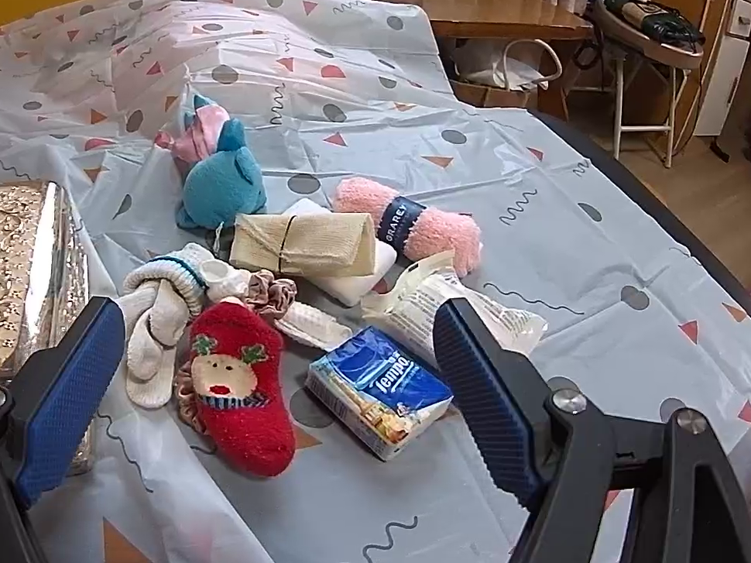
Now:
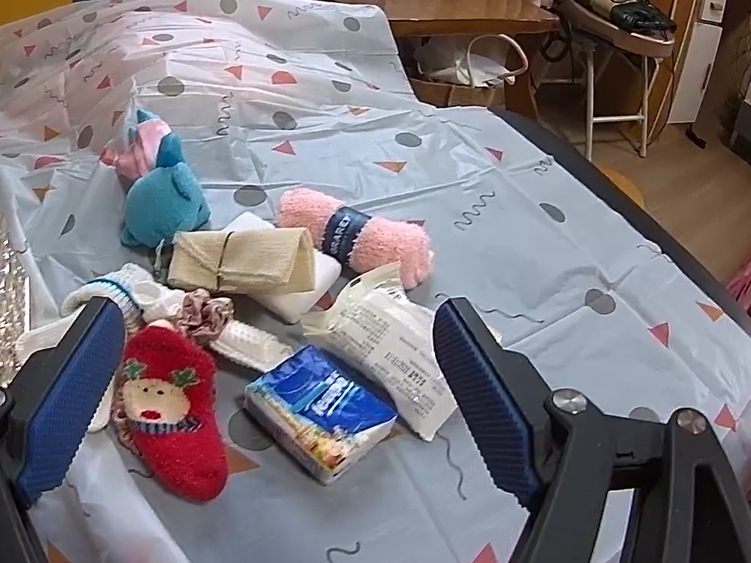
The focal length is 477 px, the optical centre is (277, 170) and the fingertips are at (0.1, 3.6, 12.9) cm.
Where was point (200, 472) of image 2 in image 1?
[268, 446]
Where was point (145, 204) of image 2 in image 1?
[205, 187]
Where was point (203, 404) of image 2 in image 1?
[271, 380]
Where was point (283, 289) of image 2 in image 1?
[345, 271]
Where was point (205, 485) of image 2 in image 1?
[273, 459]
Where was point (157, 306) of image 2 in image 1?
[225, 284]
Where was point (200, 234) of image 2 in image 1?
[261, 217]
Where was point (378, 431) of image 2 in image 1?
[437, 409]
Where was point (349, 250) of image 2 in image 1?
[405, 238]
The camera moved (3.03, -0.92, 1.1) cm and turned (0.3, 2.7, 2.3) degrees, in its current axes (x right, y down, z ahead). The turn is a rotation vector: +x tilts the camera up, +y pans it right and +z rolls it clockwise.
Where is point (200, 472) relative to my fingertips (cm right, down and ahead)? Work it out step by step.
Match in image 1: (268, 446)
Lens distortion: too large to triangulate
Estimated depth ~ 20.6 cm
Right of the camera ~ -3.9 cm
Down from the camera ~ 15.4 cm
Offset = (right, down, depth) - fingertips = (-3.9, 15.4, 20.6) - (0.1, 3.6, 12.9) = (-4.0, 11.8, 7.7) cm
Would the fingertips close on that exact spot? no
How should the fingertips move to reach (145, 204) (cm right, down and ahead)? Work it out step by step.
Match in image 1: (205, 187)
Lens distortion: too large to triangulate
Estimated depth ~ 36.4 cm
Right of the camera ~ -10.4 cm
Down from the camera ~ 2.7 cm
Offset = (right, down, depth) - fingertips = (-10.4, 2.7, 36.4) - (0.1, 3.6, 12.9) = (-10.5, -0.9, 23.5) cm
Would the fingertips close on that exact spot? no
